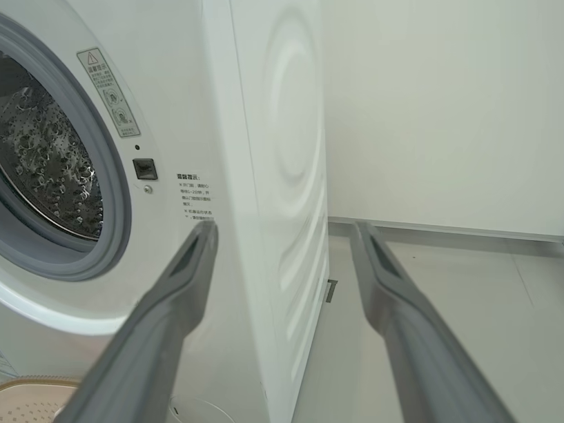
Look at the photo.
What's the depth of point (522, 388) in this frame? Roughly is fine.
around 0.58 m

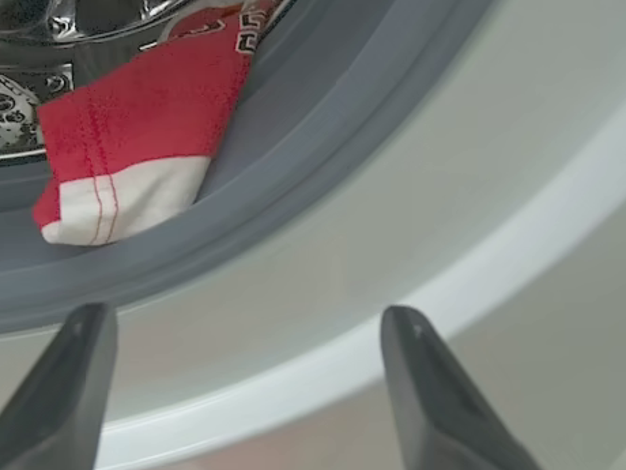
What's the depth of point (467, 297) in this frame? Roughly is fine.
around 0.24 m

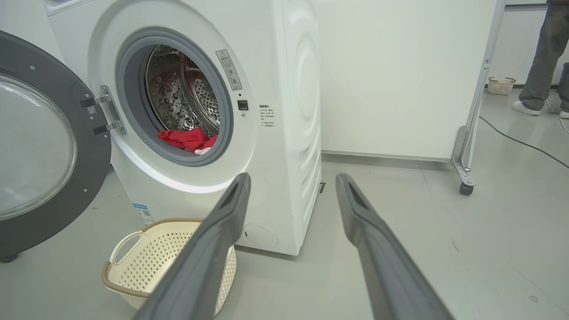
What's the depth of point (234, 89) in this frame? Roughly is fine.
around 0.46 m

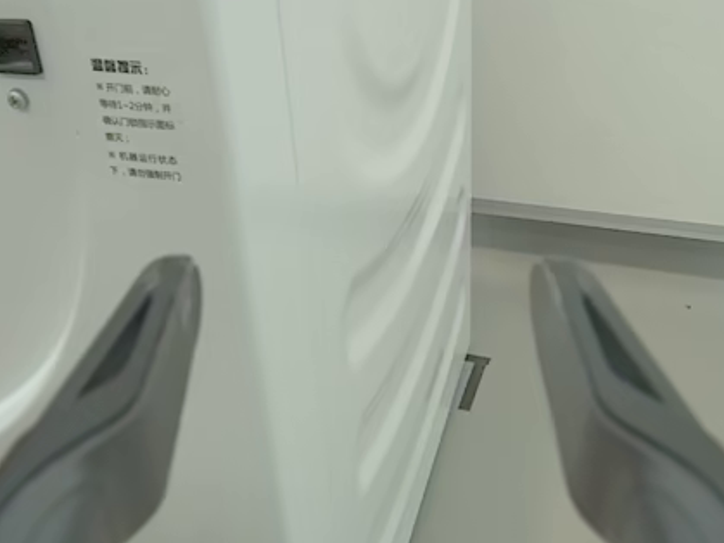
What's the depth of point (550, 106) in this frame? Roughly is fine.
around 0.89 m

